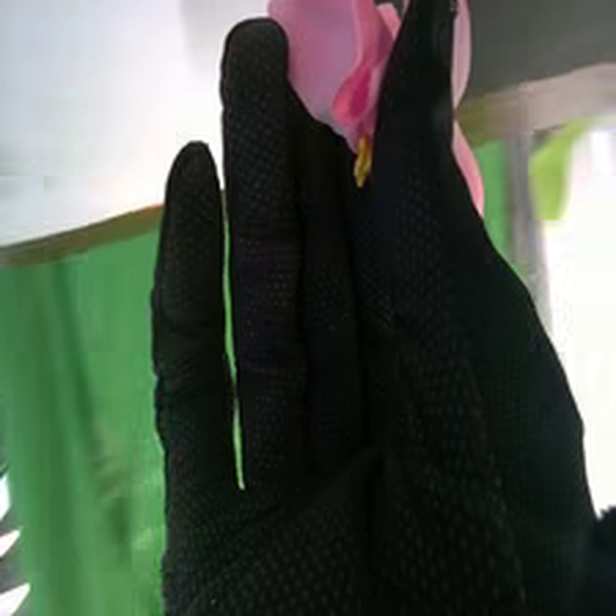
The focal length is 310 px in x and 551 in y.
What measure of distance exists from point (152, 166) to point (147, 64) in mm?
98

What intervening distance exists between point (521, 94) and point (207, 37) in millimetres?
334

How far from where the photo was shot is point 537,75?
0.310 m

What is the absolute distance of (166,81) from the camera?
16.9cm

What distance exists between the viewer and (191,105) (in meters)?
0.192

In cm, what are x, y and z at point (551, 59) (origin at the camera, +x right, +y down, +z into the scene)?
(22.7, -13.1, 29.1)

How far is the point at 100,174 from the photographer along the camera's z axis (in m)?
0.237

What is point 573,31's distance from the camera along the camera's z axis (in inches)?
10.49

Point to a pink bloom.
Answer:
(320, 42)

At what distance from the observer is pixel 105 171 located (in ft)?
0.769

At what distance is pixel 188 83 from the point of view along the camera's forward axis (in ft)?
0.576

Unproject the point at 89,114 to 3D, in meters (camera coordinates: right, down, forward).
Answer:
(-0.127, -0.062, 0.176)

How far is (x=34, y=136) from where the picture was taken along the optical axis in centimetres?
17.7
